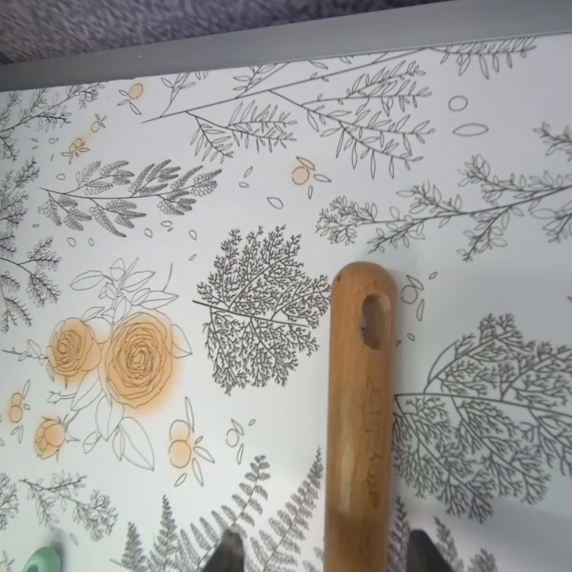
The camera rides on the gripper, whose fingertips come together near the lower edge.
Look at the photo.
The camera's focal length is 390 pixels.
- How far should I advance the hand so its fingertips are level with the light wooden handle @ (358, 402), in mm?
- 31 millimeters.
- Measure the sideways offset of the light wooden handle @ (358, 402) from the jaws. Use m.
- Right by 0.011 meters.
